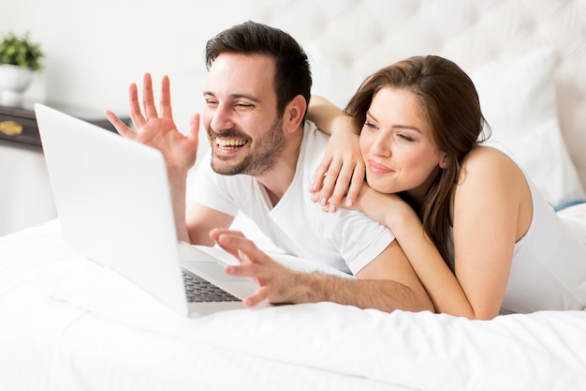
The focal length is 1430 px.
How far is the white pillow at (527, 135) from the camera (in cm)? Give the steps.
Endpoints: (509, 58), (553, 206)
Real span ~ 31.5 cm
Span in the image = sqrt((553 - 509)**2 + (206 - 58)**2) = 154 px
Distance from the camera = focal length * real span / span in the image = 1430 * 31.5 / 154 = 292.5 cm
